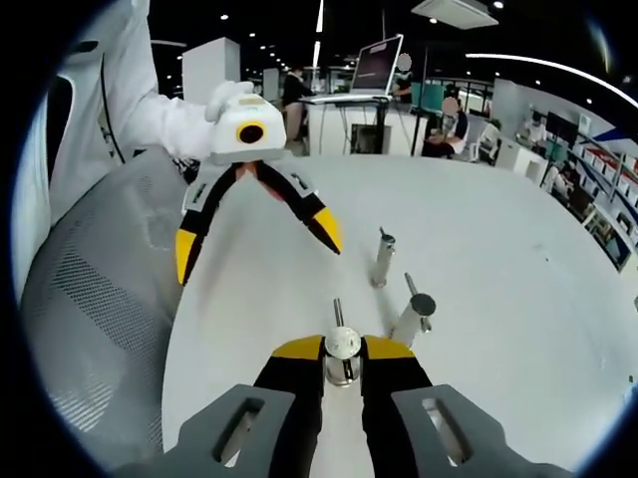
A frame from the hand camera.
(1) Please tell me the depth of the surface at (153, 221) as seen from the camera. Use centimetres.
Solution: 21.5
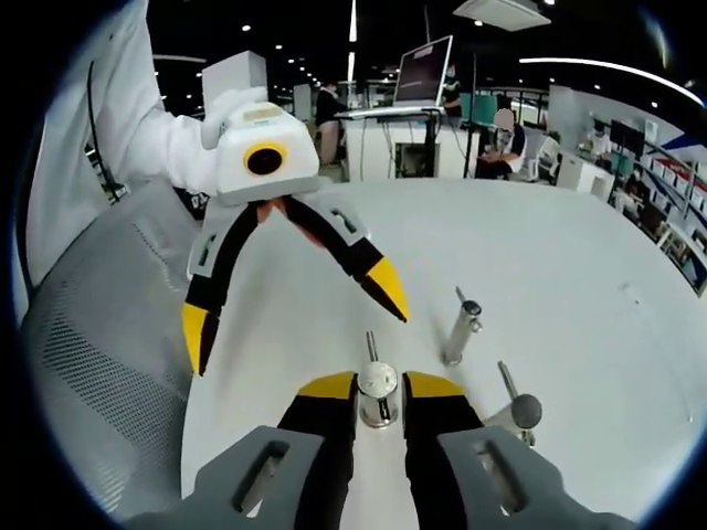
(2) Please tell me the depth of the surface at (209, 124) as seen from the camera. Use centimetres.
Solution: 10.4
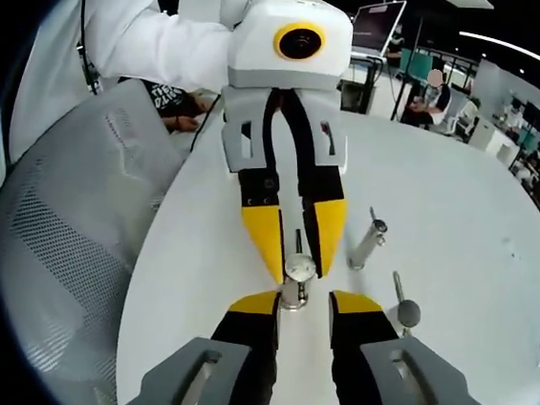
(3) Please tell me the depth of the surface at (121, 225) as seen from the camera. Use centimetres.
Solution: 20.7
